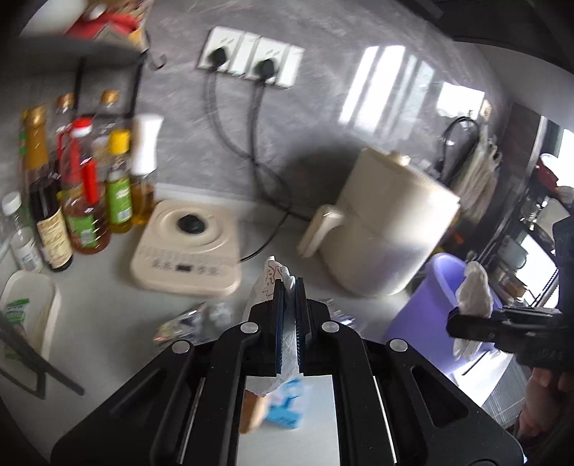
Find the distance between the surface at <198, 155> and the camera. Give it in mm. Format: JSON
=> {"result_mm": 398}
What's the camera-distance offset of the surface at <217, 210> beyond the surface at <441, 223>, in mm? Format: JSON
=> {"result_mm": 116}
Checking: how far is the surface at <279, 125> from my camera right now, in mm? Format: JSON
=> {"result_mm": 400}
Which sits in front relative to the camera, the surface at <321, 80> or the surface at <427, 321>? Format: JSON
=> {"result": "surface at <427, 321>"}
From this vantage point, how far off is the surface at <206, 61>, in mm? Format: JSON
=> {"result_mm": 285}
